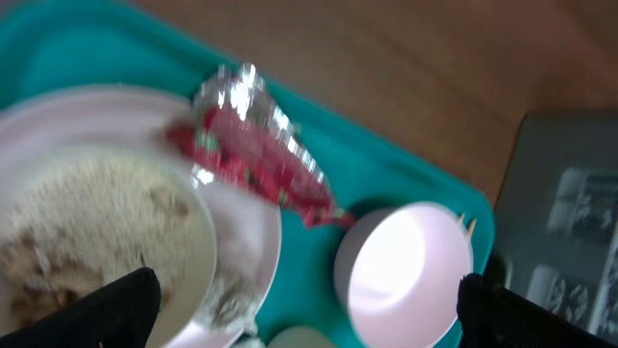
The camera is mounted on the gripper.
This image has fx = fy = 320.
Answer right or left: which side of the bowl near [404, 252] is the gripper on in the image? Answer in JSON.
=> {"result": "left"}
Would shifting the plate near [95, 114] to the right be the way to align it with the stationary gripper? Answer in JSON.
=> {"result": true}
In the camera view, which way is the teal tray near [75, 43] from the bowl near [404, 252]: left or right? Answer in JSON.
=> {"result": "left"}
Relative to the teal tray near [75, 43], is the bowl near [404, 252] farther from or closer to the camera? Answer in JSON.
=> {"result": "farther"}
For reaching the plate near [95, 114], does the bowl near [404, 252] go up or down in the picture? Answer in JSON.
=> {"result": "up"}
